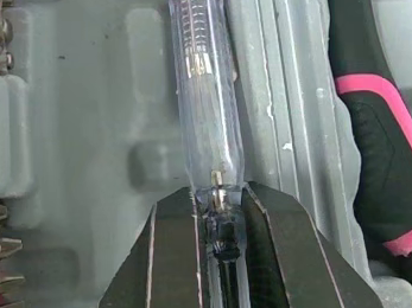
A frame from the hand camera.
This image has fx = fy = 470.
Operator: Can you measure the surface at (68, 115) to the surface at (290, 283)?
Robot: 7.4 cm
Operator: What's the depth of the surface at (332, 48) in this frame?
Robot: 11.1 cm
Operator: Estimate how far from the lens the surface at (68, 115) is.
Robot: 11.5 cm
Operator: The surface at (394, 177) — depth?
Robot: 10.5 cm
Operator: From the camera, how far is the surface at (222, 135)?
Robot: 9.8 cm
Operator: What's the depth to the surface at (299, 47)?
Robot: 10.7 cm
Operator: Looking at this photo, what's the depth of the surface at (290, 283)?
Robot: 6.4 cm
